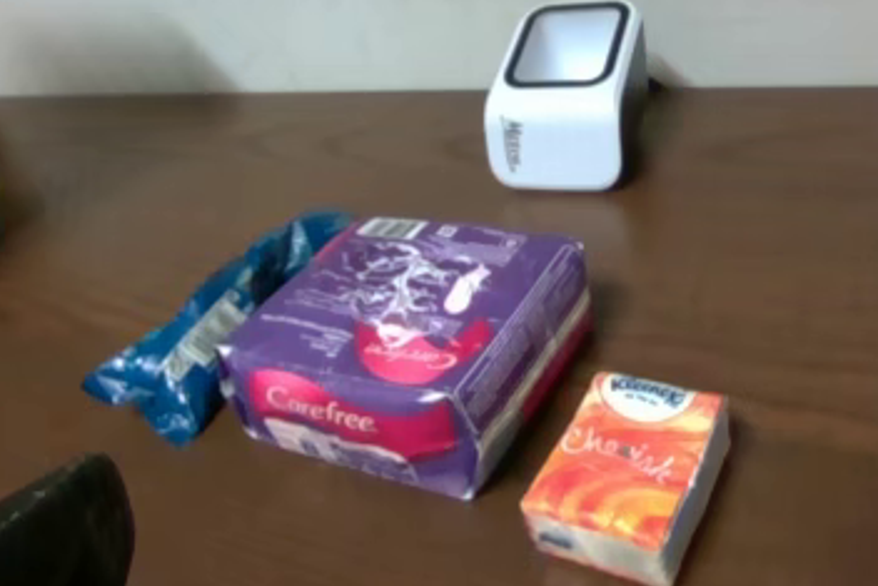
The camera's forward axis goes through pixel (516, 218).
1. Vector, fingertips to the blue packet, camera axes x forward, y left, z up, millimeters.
[272, 162, -36]
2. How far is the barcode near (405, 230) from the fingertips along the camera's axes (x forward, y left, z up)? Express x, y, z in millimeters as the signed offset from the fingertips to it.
[294, 53, 29]
